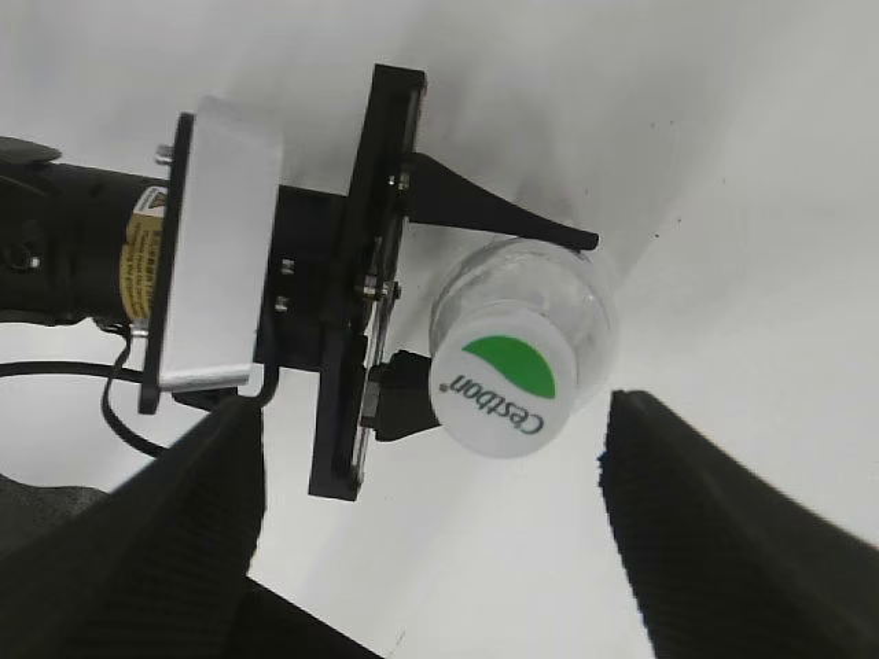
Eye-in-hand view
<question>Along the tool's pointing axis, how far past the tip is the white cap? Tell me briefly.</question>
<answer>Still 24 millimetres.</answer>
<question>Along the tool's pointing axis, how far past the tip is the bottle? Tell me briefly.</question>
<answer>Still 31 millimetres.</answer>
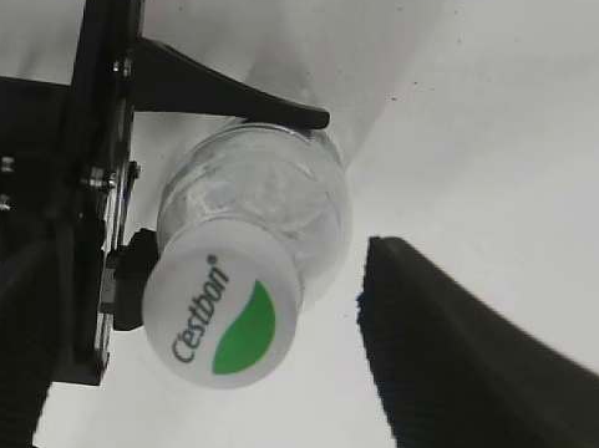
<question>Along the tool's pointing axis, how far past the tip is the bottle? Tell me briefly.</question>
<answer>Still 21 millimetres.</answer>
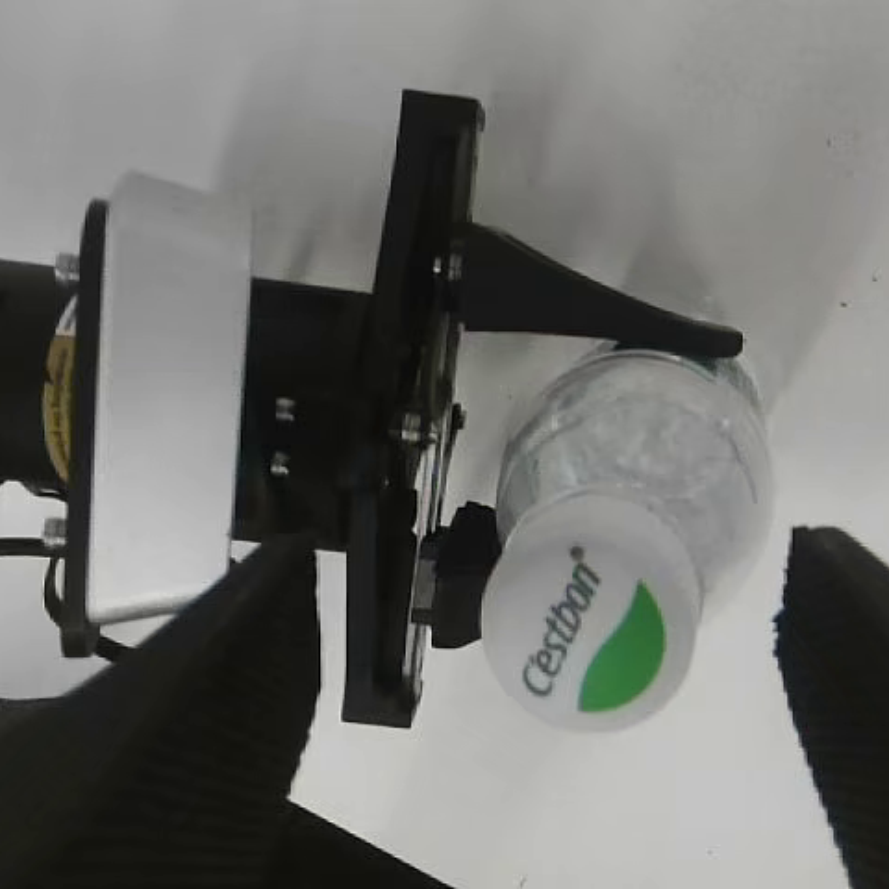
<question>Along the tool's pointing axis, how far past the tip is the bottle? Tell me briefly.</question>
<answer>Still 14 millimetres.</answer>
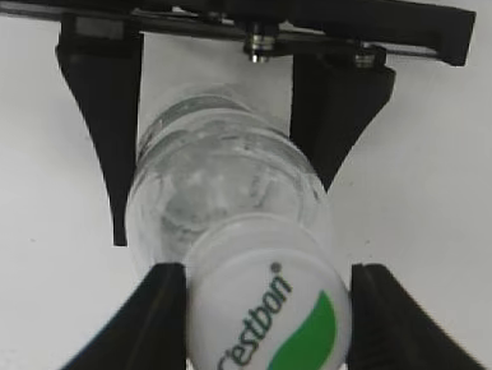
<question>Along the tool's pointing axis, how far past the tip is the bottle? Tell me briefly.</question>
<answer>Still 38 millimetres.</answer>
